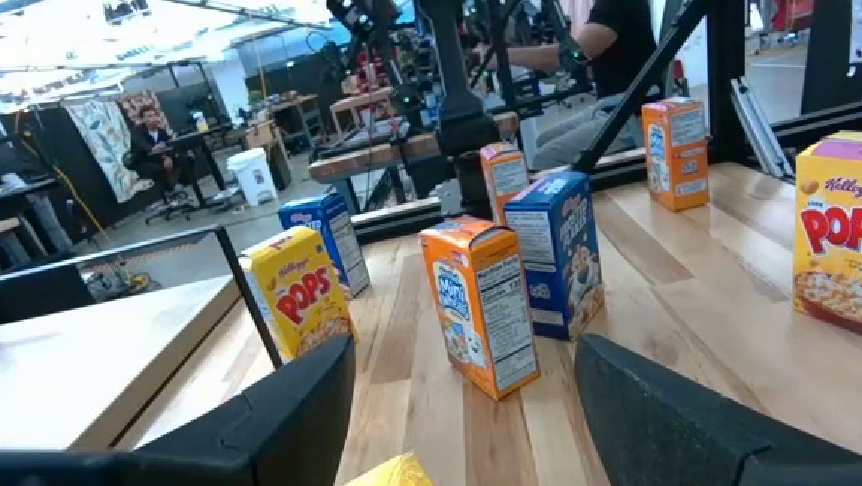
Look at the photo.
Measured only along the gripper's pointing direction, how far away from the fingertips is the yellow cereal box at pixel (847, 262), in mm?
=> 202mm
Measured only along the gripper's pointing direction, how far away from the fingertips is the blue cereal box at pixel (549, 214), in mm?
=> 254mm
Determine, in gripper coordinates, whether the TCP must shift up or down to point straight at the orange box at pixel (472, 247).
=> Down
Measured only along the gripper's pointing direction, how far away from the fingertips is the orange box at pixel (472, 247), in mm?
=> 206mm
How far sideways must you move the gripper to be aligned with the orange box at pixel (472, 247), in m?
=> Right 0.019m
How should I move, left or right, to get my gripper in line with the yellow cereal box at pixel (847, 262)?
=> Right
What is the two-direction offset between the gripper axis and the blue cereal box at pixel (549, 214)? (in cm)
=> Right 7.9cm / down 2.6cm
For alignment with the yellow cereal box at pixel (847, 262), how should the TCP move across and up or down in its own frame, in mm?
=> Right 265mm / down 45mm
